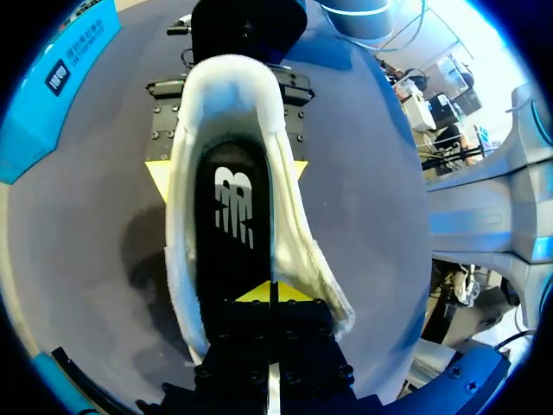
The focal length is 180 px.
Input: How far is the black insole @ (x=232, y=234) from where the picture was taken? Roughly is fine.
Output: 0.13 m
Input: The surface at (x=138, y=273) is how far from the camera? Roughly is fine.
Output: 0.14 m
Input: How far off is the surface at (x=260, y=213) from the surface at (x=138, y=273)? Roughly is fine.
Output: 0.14 m
